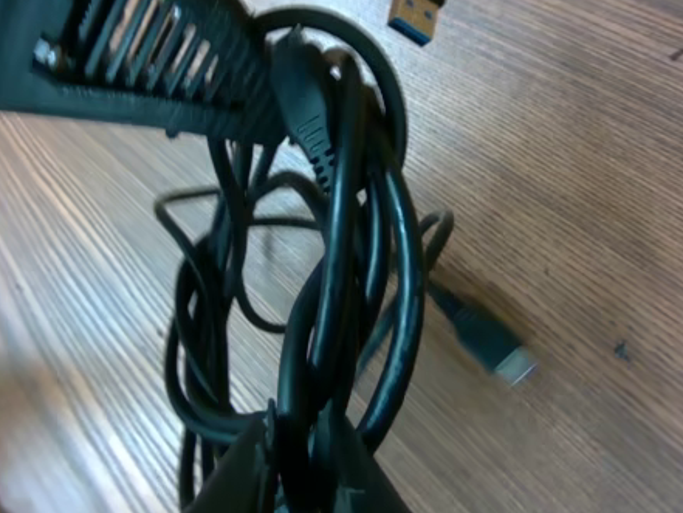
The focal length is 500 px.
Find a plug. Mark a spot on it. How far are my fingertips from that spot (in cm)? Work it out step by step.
Where the fingertips would meet: pixel (299, 436), depth ≈ 9.5 cm
Plug: pixel (485, 337), depth ≈ 23.5 cm
Forward = object depth - fingertip depth = 23.5 - 9.5 = 14.0 cm
Right of the fingertips ≈ 8.7 cm
Down from the fingertips ≈ 0.5 cm
Distance = sqrt(forward^2 + right^2 + down^2) = sqrt(14.0^2 + 8.7^2 + 0.5^2) = 16.5 cm
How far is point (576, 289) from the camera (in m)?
0.227
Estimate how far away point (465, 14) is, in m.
0.270
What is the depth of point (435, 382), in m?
0.249
